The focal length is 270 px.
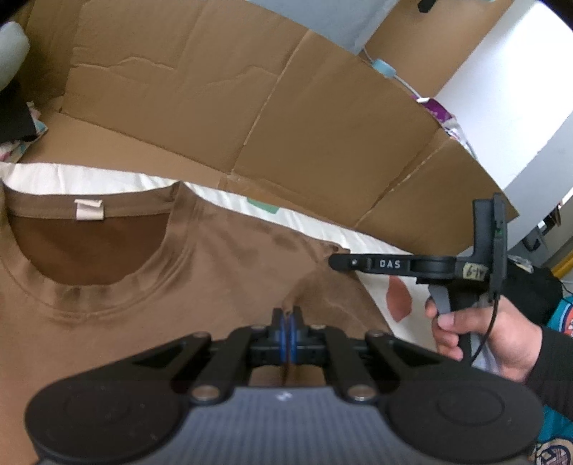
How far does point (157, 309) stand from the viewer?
0.543 feet

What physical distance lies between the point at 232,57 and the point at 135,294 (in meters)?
0.285

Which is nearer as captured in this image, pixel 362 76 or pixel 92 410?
pixel 92 410

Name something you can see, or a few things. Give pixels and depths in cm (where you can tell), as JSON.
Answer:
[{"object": "cardboard", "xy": [322, 125], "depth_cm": 31.9}, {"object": "sleeve", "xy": [552, 368]}]

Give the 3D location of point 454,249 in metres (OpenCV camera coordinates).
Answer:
(0.353, 0.000, 0.462)

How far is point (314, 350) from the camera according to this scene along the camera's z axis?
0.309ft

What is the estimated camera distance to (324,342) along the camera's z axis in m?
0.094

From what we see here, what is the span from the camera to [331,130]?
1.057 ft

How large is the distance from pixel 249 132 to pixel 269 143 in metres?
0.031

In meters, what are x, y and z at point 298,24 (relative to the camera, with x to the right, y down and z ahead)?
(0.016, -0.260, 0.219)

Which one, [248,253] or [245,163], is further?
[245,163]

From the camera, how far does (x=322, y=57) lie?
24.6cm

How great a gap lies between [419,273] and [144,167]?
0.326 metres

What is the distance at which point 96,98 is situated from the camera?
0.260 meters

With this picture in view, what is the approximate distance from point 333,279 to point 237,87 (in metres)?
0.263

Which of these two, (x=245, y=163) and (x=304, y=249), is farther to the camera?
(x=245, y=163)

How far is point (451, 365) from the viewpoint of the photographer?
0.205ft

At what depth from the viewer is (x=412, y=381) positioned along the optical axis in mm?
58
